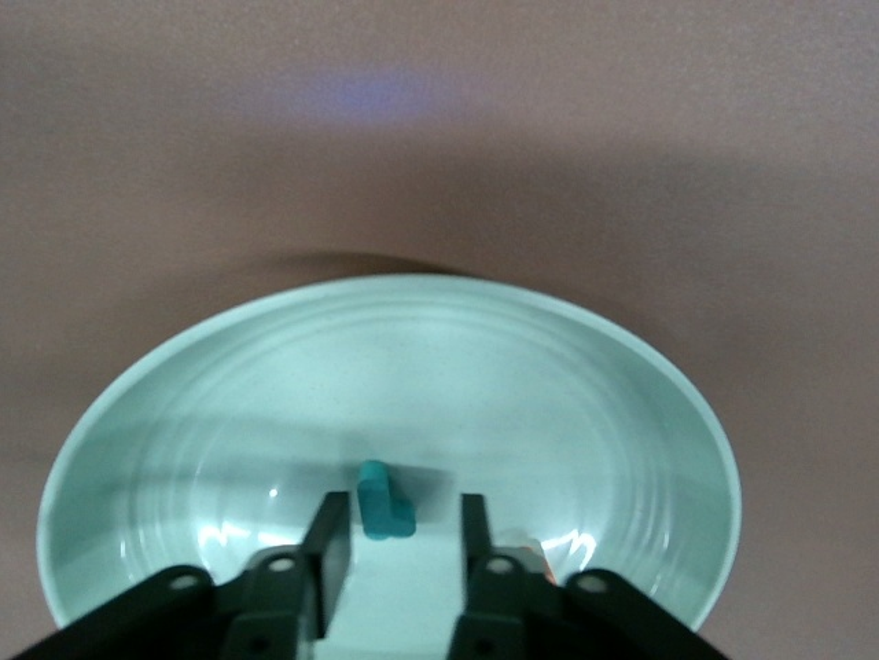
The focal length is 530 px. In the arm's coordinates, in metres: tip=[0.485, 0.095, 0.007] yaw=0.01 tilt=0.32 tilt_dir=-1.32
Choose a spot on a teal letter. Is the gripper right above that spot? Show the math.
Teal letter: pixel (382, 502)
Where the gripper would land: (407, 525)
Offset right in the picture ~ -0.007 m
Offset up in the picture ~ 0.011 m
Picture right, in the arm's axes = (cos(yaw), sin(yaw)) = (cos(0.01), sin(0.01)) = (1.000, 0.010)
Picture up, in the arm's axes = (-sin(yaw), cos(yaw)) = (-0.010, 1.000)
Move = offset right * picture right + offset up * picture up = -0.007 * (1.000, 0.010) + 0.011 * (-0.010, 1.000) = (-0.007, 0.011) m
Target = tip + move = (0.485, 0.095) + (-0.007, 0.011) = (0.478, 0.106) m
Distance to move = sqrt((-0.007)**2 + 0.011**2) = 0.013 m
Lined up (within 0.02 m)? 0.013 < 0.02, so yes
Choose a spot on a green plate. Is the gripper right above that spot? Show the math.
Green plate: pixel (646, 411)
Where the gripper would land: (407, 525)
Offset right in the picture ~ 0.069 m
Offset up in the picture ~ 0.038 m
Picture right, in the arm's axes = (cos(yaw), sin(yaw)) = (cos(0.01), sin(0.01)) = (1.000, 0.010)
Picture up, in the arm's axes = (-sin(yaw), cos(yaw)) = (-0.010, 1.000)
Move = offset right * picture right + offset up * picture up = 0.069 * (1.000, 0.010) + 0.038 * (-0.010, 1.000) = (0.069, 0.039) m
Target = tip + move = (0.485, 0.095) + (0.069, 0.039) = (0.554, 0.134) m
Distance to move = sqrt(0.069**2 + 0.039**2) = 0.079 m
Lined up (within 0.02 m)? 0.079 >= 0.02, so no
